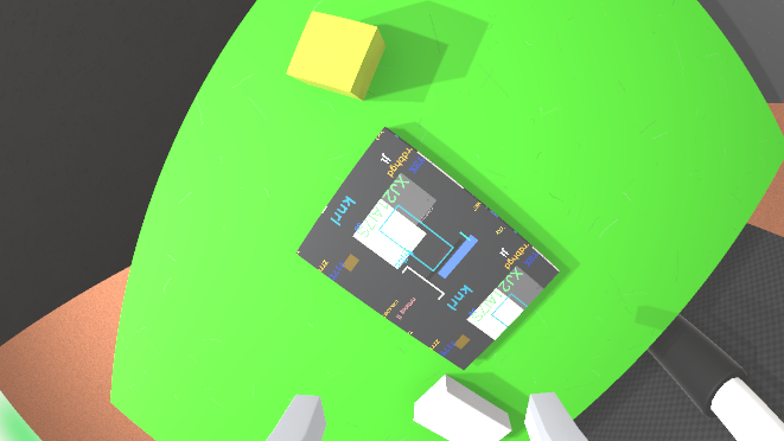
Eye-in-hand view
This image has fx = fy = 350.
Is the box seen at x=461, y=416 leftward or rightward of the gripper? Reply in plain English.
Pretty sure it's right.
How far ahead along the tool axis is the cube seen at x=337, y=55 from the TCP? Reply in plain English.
Approx. 6.1 inches.
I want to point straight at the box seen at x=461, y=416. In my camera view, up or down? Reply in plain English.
The gripper should go down.
